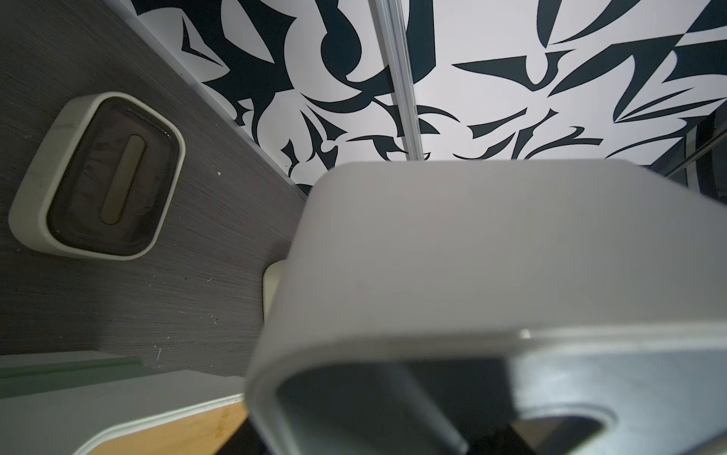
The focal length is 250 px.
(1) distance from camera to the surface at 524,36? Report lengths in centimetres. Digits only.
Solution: 38.3
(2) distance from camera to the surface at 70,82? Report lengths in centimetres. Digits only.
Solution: 33.3
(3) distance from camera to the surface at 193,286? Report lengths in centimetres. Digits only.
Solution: 49.6
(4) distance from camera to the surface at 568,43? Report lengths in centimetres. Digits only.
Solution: 38.4
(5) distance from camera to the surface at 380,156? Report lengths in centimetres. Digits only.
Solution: 69.7
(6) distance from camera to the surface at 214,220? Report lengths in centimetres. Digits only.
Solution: 54.4
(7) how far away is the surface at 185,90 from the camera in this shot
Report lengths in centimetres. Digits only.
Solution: 48.7
